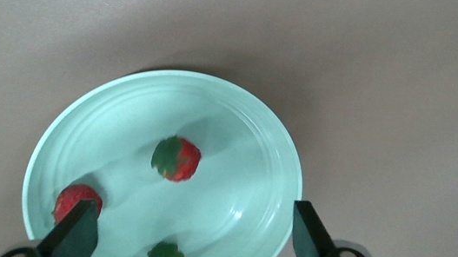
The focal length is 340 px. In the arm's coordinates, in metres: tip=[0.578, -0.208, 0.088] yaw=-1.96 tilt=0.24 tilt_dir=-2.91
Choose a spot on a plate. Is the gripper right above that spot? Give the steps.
Plate: at (236, 104)
Spot straight below the gripper: (186, 131)
Offset right in the image: about 0.037 m
Offset up in the image: about 0.021 m
Image right, in the arm's axes = (cos(yaw), sin(yaw)) = (cos(-1.96), sin(-1.96)) = (-0.379, -0.925)
Image up, in the arm's axes = (-sin(yaw), cos(yaw)) = (0.925, -0.379)
Move = offset right * image right + offset up * image up = 0.037 * (-0.379, -0.925) + 0.021 * (0.925, -0.379) = (0.005, -0.042) m
Goal = tip + move = (0.578, -0.208) + (0.005, -0.042) = (0.583, -0.250) m
Length of the move = sqrt(0.005^2 + (-0.042)^2) = 0.042 m
Lined up (within 0.02 m)? 0.042 >= 0.02, so no
